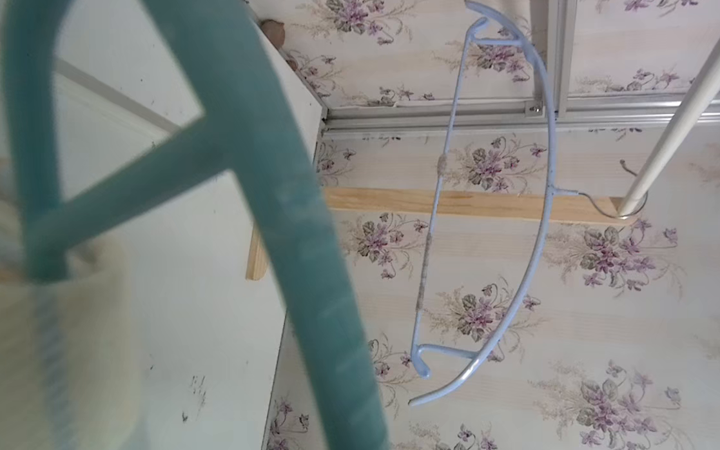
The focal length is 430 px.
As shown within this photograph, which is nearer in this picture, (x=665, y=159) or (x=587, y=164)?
(x=665, y=159)

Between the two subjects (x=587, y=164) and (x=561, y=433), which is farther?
(x=587, y=164)

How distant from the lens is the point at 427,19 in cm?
59.3

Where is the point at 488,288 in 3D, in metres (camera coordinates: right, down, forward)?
(0.208, 0.097, 0.681)

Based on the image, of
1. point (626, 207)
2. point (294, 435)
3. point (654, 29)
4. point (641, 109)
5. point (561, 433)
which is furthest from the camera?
point (294, 435)

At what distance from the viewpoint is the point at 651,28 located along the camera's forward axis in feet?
1.734

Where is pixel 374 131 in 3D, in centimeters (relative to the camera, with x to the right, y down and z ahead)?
(3.0, -16.1, 81.4)

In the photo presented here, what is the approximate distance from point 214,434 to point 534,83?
64.5 centimetres

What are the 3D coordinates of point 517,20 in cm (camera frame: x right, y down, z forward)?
(20.7, -24.8, 56.4)

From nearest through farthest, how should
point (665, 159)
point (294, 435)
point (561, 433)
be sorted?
point (665, 159), point (561, 433), point (294, 435)

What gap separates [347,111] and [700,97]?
649 mm

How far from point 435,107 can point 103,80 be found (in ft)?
1.671

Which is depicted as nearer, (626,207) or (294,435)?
(626,207)

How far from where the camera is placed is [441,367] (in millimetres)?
674

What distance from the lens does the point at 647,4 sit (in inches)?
19.66

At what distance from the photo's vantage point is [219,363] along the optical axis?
55.1 centimetres

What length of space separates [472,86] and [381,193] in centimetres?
27.6

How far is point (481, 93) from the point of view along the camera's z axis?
70.6 cm

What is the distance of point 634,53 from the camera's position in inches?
22.48

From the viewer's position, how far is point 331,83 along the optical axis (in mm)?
759

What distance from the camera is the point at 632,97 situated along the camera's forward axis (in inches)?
25.29

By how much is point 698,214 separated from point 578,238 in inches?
6.56

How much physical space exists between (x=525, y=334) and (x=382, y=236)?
0.283m
